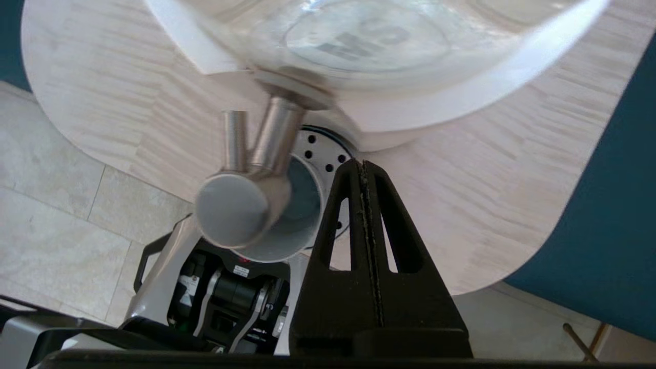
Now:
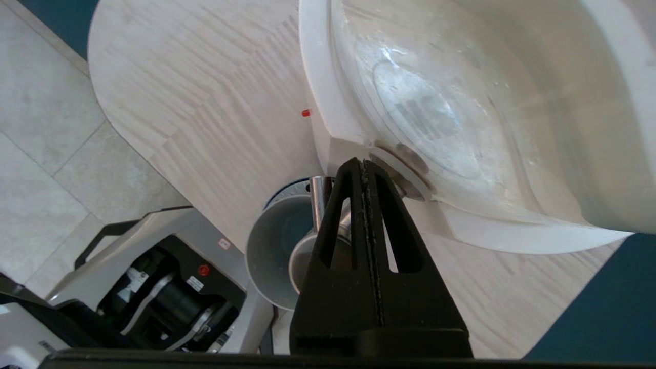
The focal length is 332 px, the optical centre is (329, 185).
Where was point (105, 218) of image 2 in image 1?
[146, 241]
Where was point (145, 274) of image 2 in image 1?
[196, 277]
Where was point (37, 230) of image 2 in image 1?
[95, 271]
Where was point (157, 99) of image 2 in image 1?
[113, 113]
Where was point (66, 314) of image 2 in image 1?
[132, 331]
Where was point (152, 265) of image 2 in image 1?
[198, 267]
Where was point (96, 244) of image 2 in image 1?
[144, 265]
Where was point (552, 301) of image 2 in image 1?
[565, 171]
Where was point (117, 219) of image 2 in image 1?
[154, 238]
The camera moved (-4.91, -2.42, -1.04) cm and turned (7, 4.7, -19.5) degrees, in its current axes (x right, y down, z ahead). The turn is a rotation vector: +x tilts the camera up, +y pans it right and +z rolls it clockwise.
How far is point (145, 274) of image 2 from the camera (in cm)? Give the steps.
Same point in image 1: (196, 277)
Lens distortion: small
Without the rotation = (196, 277) rotated by (-7, -4.7, 19.5) degrees = (126, 267)
Disparity in x = 126 - 145 = -19 px
Pixels from centre = 126 - 329 = -203 px
Depth = (focal length × move right - pixels from centre × move ahead) / disparity = (332 × (-4.91) - (-203) × (-1.04)) / (-19) = (-1630.12 - 211.12) / (-19) = -1841.24 / (-19) = 96.9 cm
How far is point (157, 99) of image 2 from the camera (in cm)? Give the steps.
Same point in image 1: (113, 113)
Lens distortion: small
Without the rotation = (113, 113) rotated by (-7, -4.7, 19.5) degrees = (112, 78)
Disparity in x = 112 - 157 = -45 px
Pixels from centre = 112 - 329 = -217 px
Depth = (focal length × move right - pixels from centre × move ahead) / disparity = (332 × (-4.91) - (-217) × (-1.04)) / (-45) = (-1630.12 - 225.68) / (-45) = -1855.8 / (-45) = 41.2 cm
